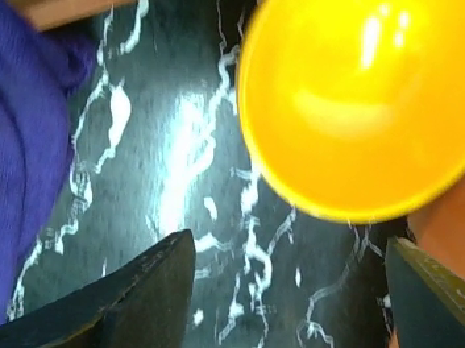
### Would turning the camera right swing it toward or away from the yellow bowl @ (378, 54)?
toward

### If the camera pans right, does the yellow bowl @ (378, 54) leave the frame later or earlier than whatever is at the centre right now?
later

